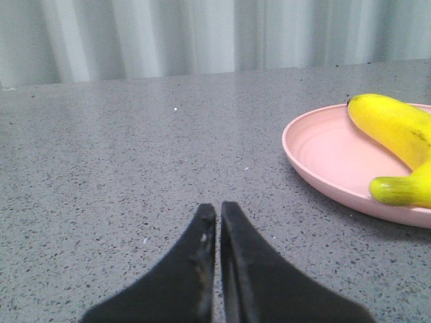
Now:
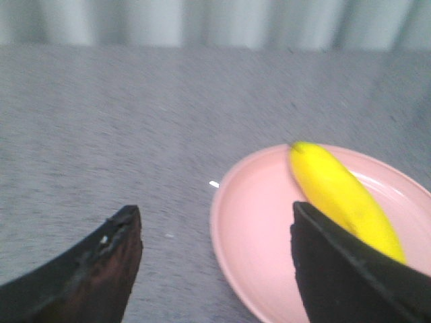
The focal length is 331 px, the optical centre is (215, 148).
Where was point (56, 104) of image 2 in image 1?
[139, 107]
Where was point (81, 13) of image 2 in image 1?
[154, 52]
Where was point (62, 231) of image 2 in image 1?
[154, 169]
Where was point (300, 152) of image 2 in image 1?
[357, 99]
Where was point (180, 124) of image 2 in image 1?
[243, 111]
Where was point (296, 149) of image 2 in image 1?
[353, 99]
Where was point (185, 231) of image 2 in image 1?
[258, 167]
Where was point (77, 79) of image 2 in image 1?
[153, 94]
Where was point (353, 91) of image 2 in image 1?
[404, 83]
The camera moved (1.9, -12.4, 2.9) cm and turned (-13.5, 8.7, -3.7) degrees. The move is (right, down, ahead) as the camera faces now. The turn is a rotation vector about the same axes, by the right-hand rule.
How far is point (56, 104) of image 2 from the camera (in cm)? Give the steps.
In image 1: (139, 107)
Lens distortion: small
Corrected for the turn = (139, 107) rotated by (13.5, -8.7, 3.7) degrees = (83, 12)
Disparity in y = 12 - 104 = -92 px
Pixels from centre = 12 - 148 = -136 px
Depth = (focal length * move down - pixels from centre * move ahead) / disparity = (331 * (-12.4) - (-136) * 2.9) / (-92) = (-4104.4 - (-394.4)) / (-92) = -3710 / (-92) = 40.3 cm
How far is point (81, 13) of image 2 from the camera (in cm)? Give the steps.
In image 1: (154, 52)
Lens distortion: small
Corrected for the turn = (154, 52) rotated by (13.5, -8.7, 3.7) degrees = (100, -53)
Disparity in y = -53 - 13 = -66 px
Pixels from centre = -53 - 148 = -201 px
Depth = (focal length * move down - pixels from centre * move ahead) / disparity = (331 * (-12.4) - (-201) * 2.9) / (-66) = (-4104.4 - (-582.9)) / (-66) = -3521.5 / (-66) = 53.4 cm
